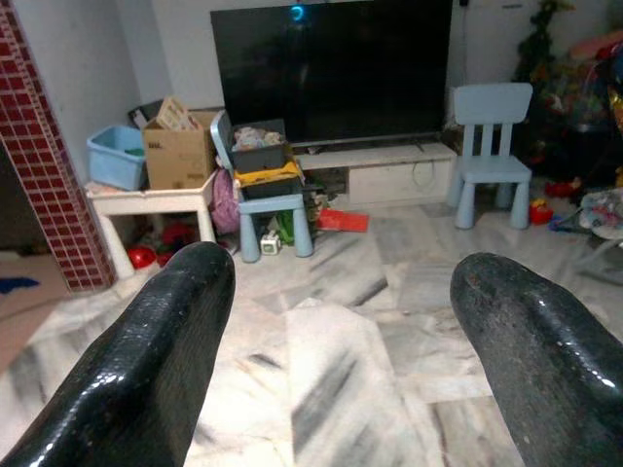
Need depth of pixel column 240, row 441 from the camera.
102.0 centimeters
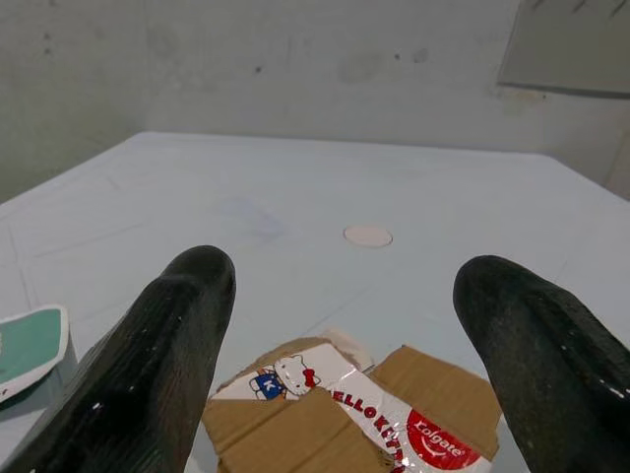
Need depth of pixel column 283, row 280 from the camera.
32.3 centimeters
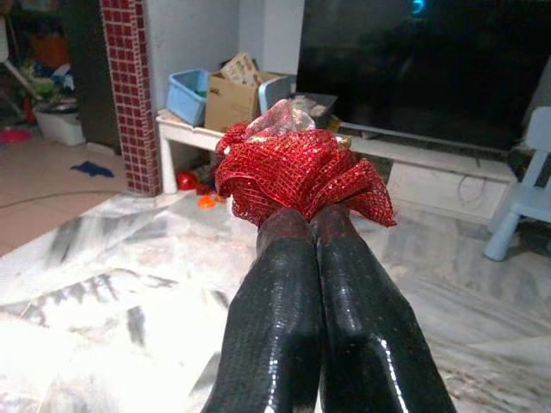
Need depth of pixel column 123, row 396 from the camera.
90.4 centimeters
